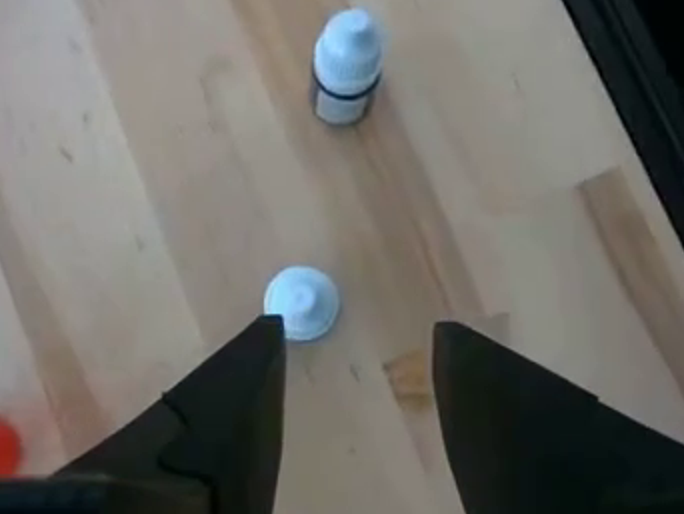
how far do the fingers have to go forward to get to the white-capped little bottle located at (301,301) I'd say 3.1 cm.
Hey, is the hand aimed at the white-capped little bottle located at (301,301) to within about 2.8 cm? Yes.
